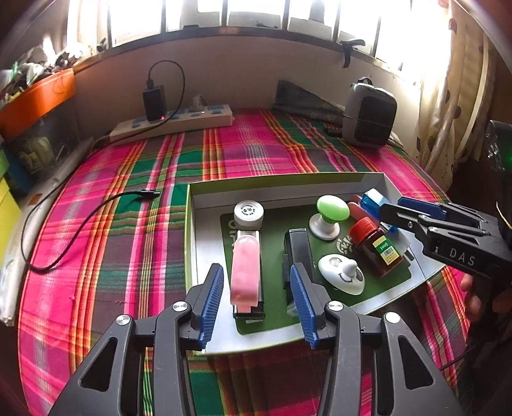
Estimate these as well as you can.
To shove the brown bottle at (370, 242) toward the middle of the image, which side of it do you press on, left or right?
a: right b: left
a
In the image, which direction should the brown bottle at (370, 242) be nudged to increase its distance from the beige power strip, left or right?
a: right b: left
a
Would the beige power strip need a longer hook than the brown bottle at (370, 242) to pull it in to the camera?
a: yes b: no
a
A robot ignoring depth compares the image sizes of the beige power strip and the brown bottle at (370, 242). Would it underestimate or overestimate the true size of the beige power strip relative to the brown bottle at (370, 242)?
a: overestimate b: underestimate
b
